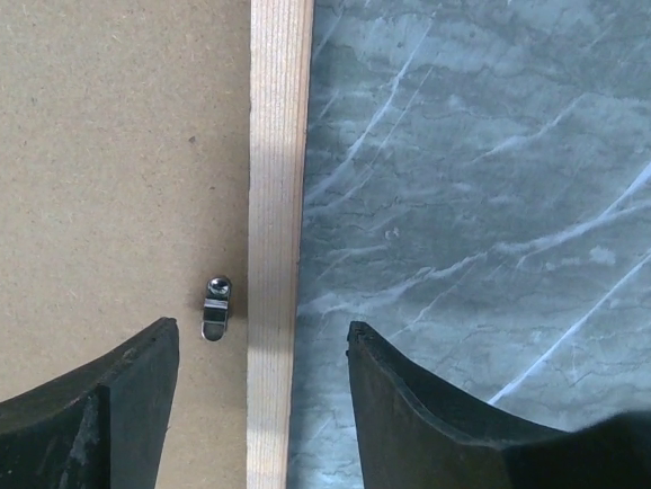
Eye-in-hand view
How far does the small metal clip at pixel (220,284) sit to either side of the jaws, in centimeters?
Left: 1.4 centimeters
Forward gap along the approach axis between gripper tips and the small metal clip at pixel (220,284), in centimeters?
2.0 centimeters
